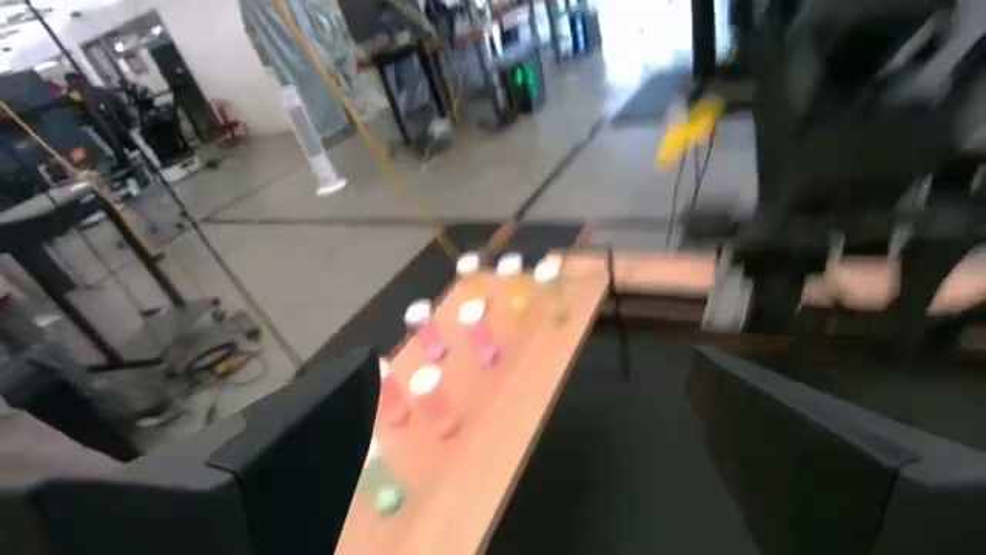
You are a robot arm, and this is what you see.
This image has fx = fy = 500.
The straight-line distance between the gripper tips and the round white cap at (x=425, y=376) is 323mm.
